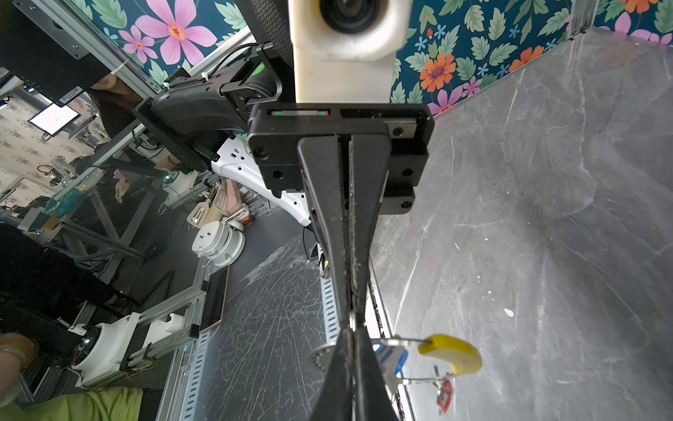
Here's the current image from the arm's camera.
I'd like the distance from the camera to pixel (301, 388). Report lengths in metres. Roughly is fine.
Looks like 0.43 metres.
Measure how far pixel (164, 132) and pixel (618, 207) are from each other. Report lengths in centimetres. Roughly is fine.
Estimated: 69 centimetres.
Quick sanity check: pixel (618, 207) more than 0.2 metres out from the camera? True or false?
True
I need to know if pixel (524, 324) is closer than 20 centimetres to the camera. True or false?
False
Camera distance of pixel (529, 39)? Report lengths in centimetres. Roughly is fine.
I'd say 66 centimetres.
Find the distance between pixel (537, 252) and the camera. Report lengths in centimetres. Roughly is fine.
I'd estimate 39 centimetres.
